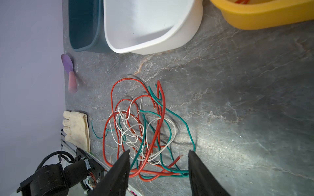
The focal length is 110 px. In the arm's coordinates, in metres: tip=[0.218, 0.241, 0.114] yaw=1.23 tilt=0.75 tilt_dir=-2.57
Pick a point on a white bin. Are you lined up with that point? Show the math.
White bin: at (187, 33)
Where the gripper would land if lowered vertically: (194, 125)
Gap right in the picture ≈ 0.001 m
Gap up in the picture ≈ 0.121 m
Picture right, in the arm's axes = (cos(yaw), sin(yaw)) = (cos(1.23), sin(1.23)) = (0.334, 0.942)
Picture up, in the arm's axes = (-sin(yaw), cos(yaw)) = (-0.942, 0.334)
Move = gap right * picture right + gap up * picture up = 0.001 * (0.334, 0.942) + 0.121 * (-0.942, 0.334) = (-0.114, 0.041) m
Target = tip + move = (0.218, 0.241) + (-0.114, 0.041) = (0.104, 0.282) m
Length of the move = sqrt((-0.114)^2 + 0.041^2) = 0.121 m
Lined up (within 0.02 m)? 0.121 >= 0.02, so no
